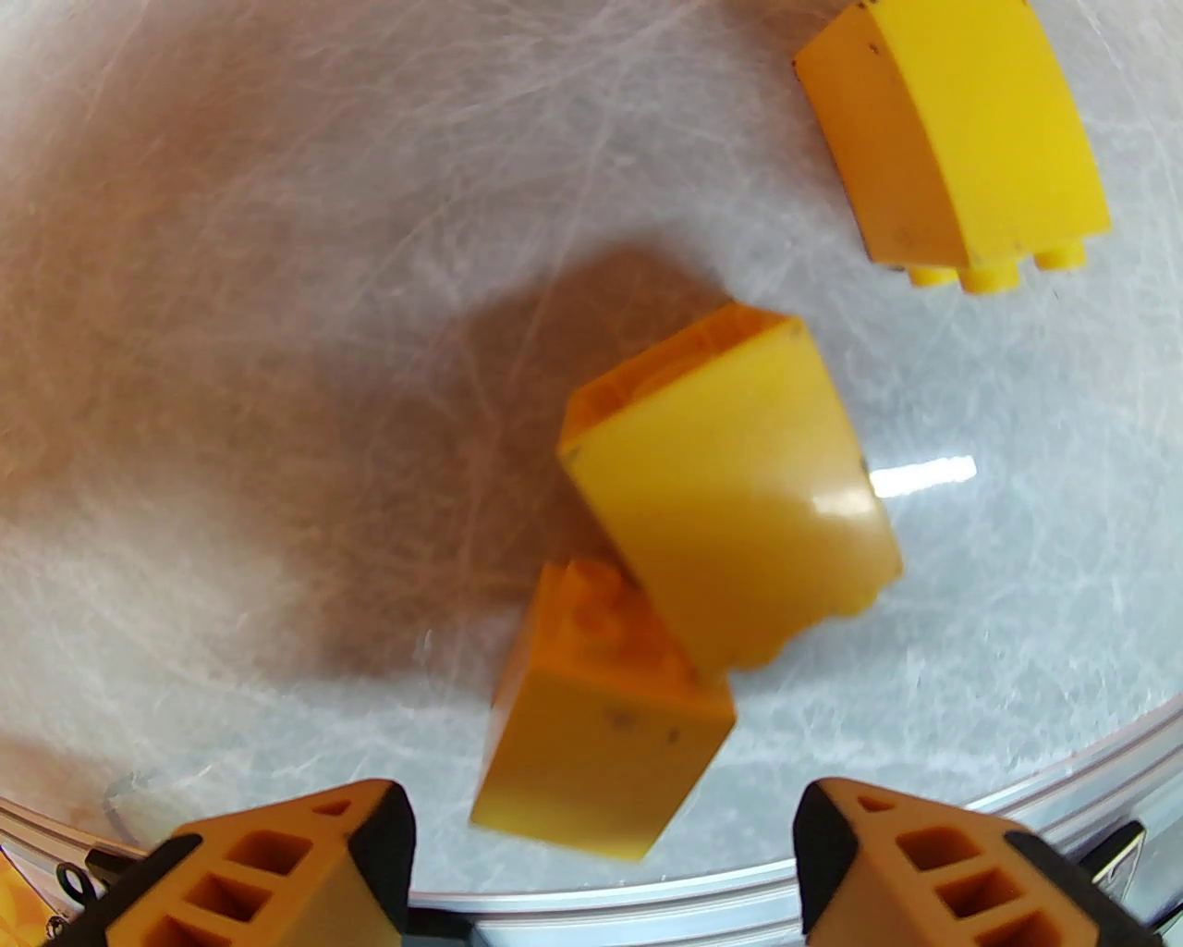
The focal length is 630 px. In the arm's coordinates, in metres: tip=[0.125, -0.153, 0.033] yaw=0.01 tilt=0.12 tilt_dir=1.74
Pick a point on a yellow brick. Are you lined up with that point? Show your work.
Yellow brick: at (716, 459)
Where the gripper would land: (555, 781)
Gap right in the picture ~ 0.019 m
Gap up in the picture ~ 0.055 m
Picture right, in the arm's axes = (cos(yaw), sin(yaw)) = (cos(0.01), sin(0.01)) = (1.000, 0.010)
Picture up, in the arm's axes = (-sin(yaw), cos(yaw)) = (-0.010, 1.000)
Move = gap right * picture right + gap up * picture up = 0.019 * (1.000, 0.010) + 0.055 * (-0.010, 1.000) = (0.018, 0.055) m
Goal = tip + move = (0.125, -0.153) + (0.018, 0.055) = (0.143, -0.098) m
Length of the move = sqrt(0.018**2 + 0.055**2) = 0.058 m
Lined up (within 0.02 m)? 0.058 >= 0.02, so no
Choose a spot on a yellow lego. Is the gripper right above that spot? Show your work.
Yellow lego: at (946, 113)
Where the gripper would land: (555, 781)
Gap right in the picture ~ 0.046 m
Gap up in the picture ~ 0.101 m
Picture right, in the arm's axes = (cos(yaw), sin(yaw)) = (cos(0.01), sin(0.01)) = (1.000, 0.010)
Picture up, in the arm's axes = (-sin(yaw), cos(yaw)) = (-0.010, 1.000)
Move = gap right * picture right + gap up * picture up = 0.046 * (1.000, 0.010) + 0.101 * (-0.010, 1.000) = (0.045, 0.101) m
Goal = tip + move = (0.125, -0.153) + (0.045, 0.101) = (0.170, -0.052) m
Length of the move = sqrt(0.045**2 + 0.101**2) = 0.111 m
Lined up (within 0.02 m)? 0.111 >= 0.02, so no
